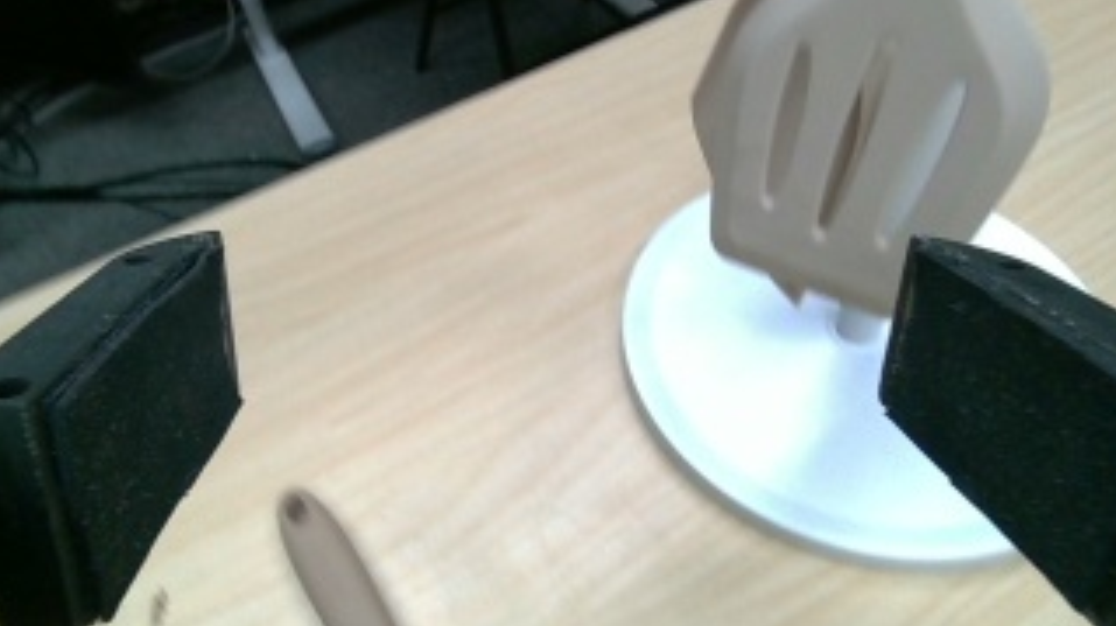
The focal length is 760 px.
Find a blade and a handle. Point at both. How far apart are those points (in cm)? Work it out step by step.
Blade: pixel (869, 110), depth ≈ 20.5 cm
Handle: pixel (334, 585), depth ≈ 29.0 cm
Gap in the image plane ≈ 23.2 cm
Depth gap = 29.0 − 20.5 = 8.5 cm
Straight-line distance = √(gap in the image plane² + depth gap²) = √(23.2² + 8.5²) = 24.7 cm
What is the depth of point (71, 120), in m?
1.684
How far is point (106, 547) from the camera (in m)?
0.070
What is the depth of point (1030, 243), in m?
0.362
